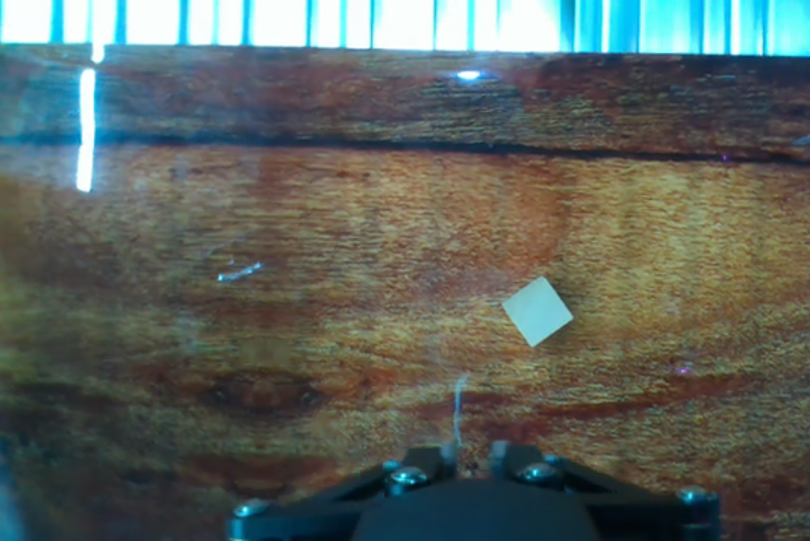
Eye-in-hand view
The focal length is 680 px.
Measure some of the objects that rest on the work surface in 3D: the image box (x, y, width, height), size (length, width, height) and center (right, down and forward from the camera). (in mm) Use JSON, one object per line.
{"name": "white square block", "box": [503, 277, 71, 70], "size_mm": [31, 31, 25], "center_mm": [79, 24, 404]}

